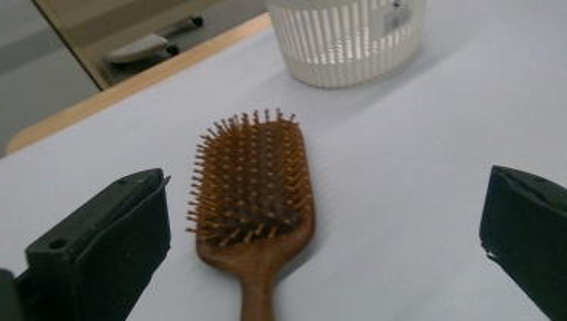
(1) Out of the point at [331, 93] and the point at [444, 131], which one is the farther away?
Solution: the point at [331, 93]
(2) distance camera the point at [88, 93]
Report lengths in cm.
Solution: 131.8 cm
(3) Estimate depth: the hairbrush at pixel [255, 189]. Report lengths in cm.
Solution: 22.9 cm
